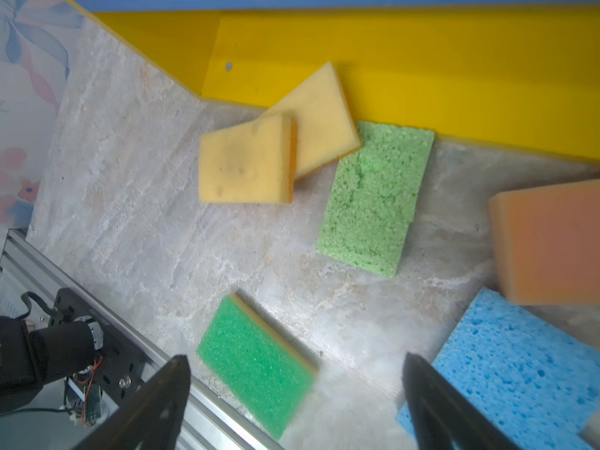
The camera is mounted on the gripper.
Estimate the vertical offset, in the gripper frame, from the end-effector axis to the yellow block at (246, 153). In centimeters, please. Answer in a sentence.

Aligning the fingers with the yellow block at (246, 153), as seen in the wrist camera, takes a vertical move of 3.8 centimeters up.

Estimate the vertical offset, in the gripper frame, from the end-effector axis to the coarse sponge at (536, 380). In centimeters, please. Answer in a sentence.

Aligning the fingers with the coarse sponge at (536, 380), as seen in the wrist camera, takes a vertical move of 6.7 centimeters down.

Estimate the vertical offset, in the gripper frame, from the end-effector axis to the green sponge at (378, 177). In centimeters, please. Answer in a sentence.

Aligning the fingers with the green sponge at (378, 177), as seen in the wrist camera, takes a vertical move of 2.6 centimeters up.

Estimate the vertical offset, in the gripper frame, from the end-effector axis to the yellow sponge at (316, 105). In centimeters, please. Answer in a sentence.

Aligning the fingers with the yellow sponge at (316, 105), as seen in the wrist camera, takes a vertical move of 7.6 centimeters up.

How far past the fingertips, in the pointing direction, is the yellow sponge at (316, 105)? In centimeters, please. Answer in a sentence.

Along the tool axis, the yellow sponge at (316, 105) sits beyond the tool tip by 17.3 centimeters.

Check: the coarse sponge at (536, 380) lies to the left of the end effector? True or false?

False.

